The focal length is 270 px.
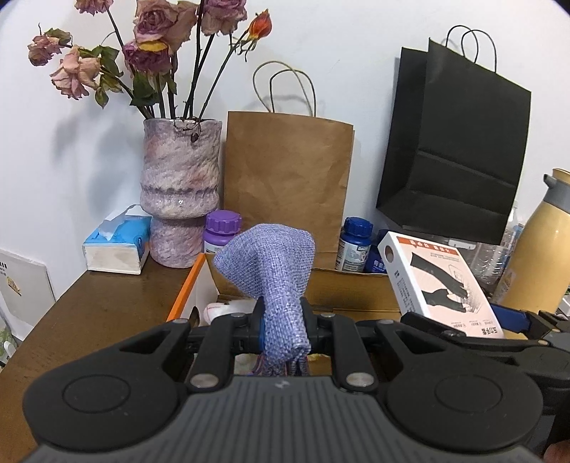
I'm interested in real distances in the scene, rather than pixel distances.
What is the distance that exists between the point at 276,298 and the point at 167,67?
293mm

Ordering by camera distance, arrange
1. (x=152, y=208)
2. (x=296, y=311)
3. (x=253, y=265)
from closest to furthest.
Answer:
1. (x=296, y=311)
2. (x=253, y=265)
3. (x=152, y=208)

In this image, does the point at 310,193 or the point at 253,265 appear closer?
the point at 253,265

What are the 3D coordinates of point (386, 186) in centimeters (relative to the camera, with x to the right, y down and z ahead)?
(18.5, -9.0, 44.6)

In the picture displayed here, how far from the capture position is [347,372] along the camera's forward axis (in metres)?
0.062

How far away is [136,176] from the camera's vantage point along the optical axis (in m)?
0.460

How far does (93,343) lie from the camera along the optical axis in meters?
0.232

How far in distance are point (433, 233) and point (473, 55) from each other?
415mm

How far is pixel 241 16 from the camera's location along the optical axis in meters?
0.217

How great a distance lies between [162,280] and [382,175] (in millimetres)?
422

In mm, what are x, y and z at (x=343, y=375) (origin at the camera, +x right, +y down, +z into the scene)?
(16, 36, 60)

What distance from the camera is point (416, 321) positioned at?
0.474ft

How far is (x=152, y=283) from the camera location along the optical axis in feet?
1.191

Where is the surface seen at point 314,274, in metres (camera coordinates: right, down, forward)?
(0.041, 0.050, 0.350)

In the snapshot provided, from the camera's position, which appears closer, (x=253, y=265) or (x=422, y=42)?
(x=253, y=265)

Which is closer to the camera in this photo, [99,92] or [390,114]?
[99,92]

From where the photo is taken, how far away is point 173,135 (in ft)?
1.041

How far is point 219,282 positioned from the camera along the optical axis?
0.351 m

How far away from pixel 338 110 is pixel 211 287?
0.357m

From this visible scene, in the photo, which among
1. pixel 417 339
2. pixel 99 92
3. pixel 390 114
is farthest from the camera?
pixel 390 114

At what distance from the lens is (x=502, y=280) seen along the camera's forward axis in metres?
0.344

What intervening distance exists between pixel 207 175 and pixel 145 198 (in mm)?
102

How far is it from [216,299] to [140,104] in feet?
0.969
